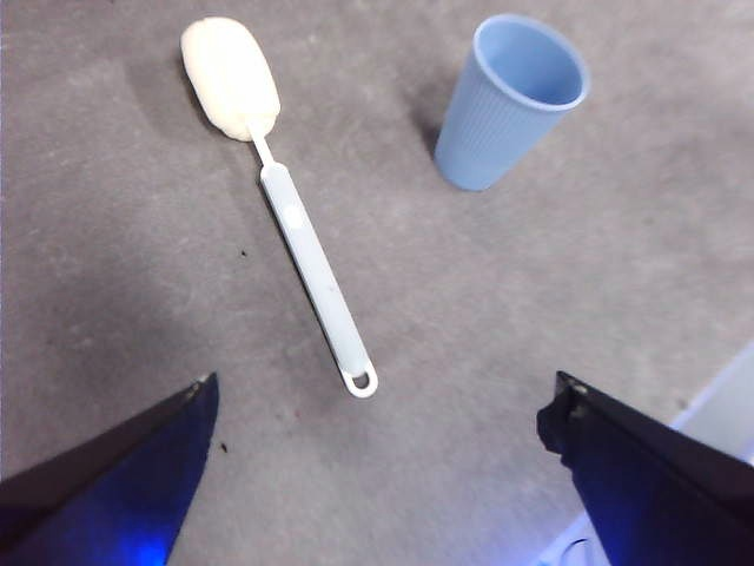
Up or down, and how much, to bring the fingers in line with the cup at [524, 77] in the wrist camera picture? No need to be exact.
Up: 8 centimeters.
Depth reading at the handle at [312, 264]? No need to be exact.
34 centimeters.
Estimate how far the handle at [312, 264] sits to the left or right of the gripper tips. No need to be exact.
Left: 5 centimeters.
Quick one: lateral offset from the jaws to the cup at [524, 77]? No need to be exact.
Right: 10 centimeters.
